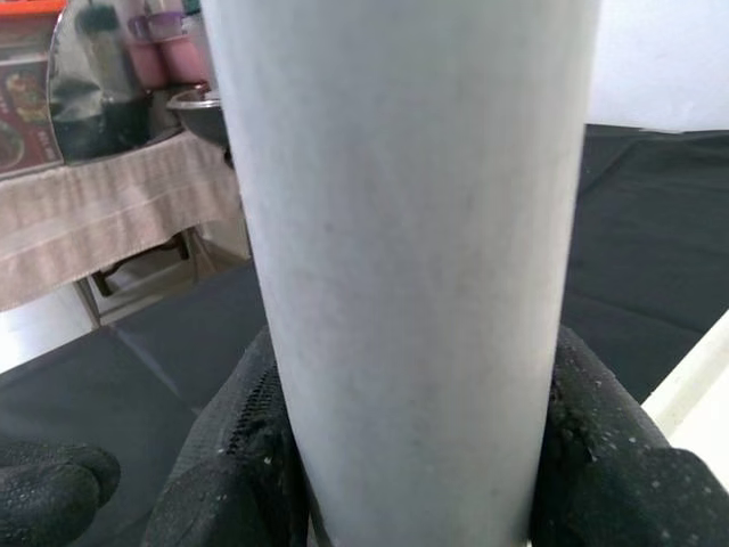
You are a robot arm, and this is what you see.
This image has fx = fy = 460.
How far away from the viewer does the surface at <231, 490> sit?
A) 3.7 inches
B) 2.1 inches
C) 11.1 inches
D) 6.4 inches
B
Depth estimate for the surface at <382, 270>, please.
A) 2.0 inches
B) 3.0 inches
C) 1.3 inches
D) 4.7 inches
A
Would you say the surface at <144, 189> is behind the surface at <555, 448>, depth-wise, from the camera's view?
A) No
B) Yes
B
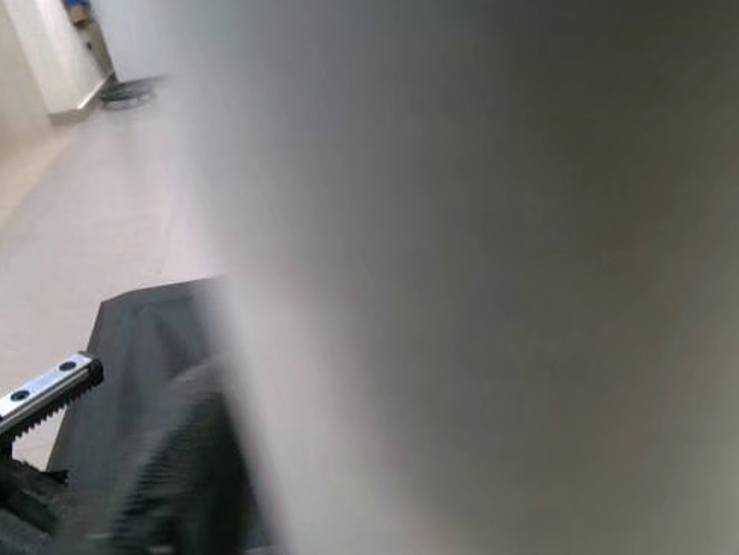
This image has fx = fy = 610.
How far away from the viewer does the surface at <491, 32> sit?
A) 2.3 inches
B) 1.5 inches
B
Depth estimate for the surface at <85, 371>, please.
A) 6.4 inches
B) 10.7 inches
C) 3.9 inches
B
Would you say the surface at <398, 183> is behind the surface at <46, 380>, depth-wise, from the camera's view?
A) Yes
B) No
B
